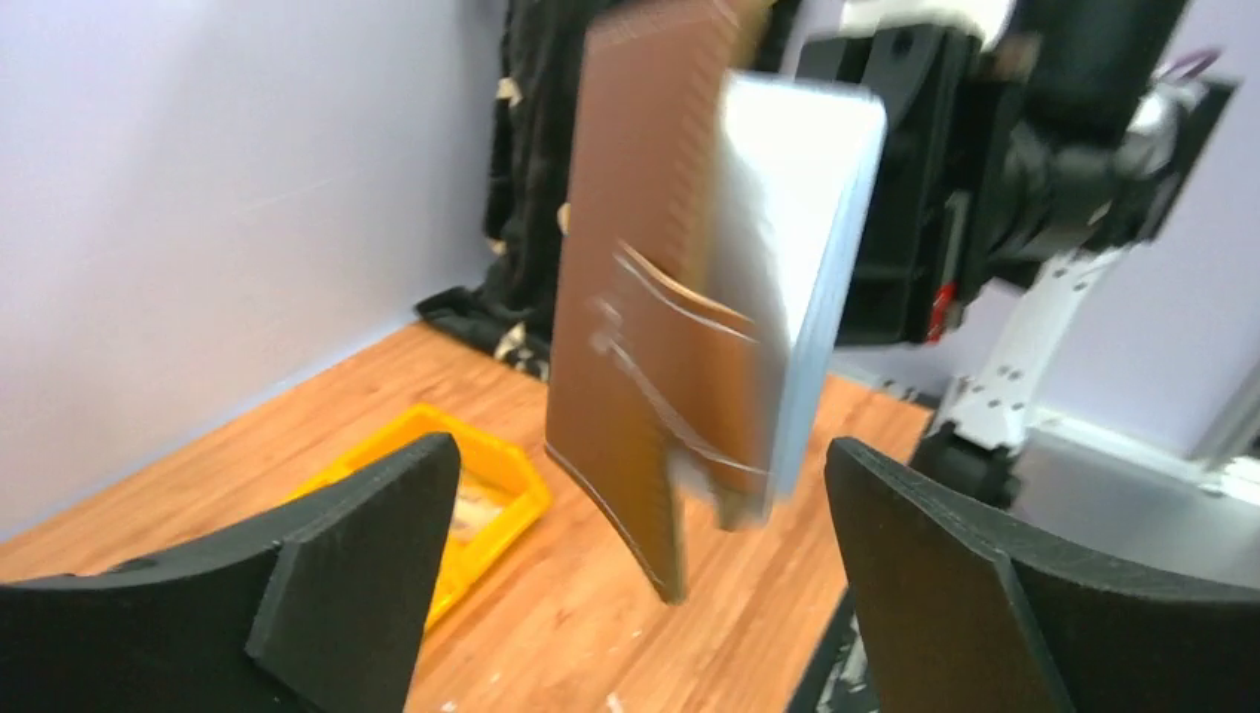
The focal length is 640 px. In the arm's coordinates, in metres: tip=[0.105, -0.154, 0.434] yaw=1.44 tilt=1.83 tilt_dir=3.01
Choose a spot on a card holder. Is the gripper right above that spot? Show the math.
Card holder: at (669, 342)
Going straight down, the gripper lands at: (638, 442)
Offset right in the picture: about 0.005 m
Offset up in the picture: about -0.010 m, ignoring height (the point only appears above the landing spot because of the viewpoint)
Picture right, in the arm's axes = (cos(yaw), sin(yaw)) = (cos(1.44), sin(1.44)) = (0.130, 0.991)
Picture up, in the arm's axes = (-sin(yaw), cos(yaw)) = (-0.991, 0.130)
Move = offset right * picture right + offset up * picture up = 0.005 * (0.130, 0.991) + (-0.010) * (-0.991, 0.130) = (0.011, 0.004) m
Target = tip + move = (0.105, -0.154) + (0.011, 0.004) = (0.116, -0.150) m
Distance to move = sqrt(0.011^2 + 0.004^2) = 0.012 m
Lined up (within 0.02 m)? 0.012 < 0.02, so yes
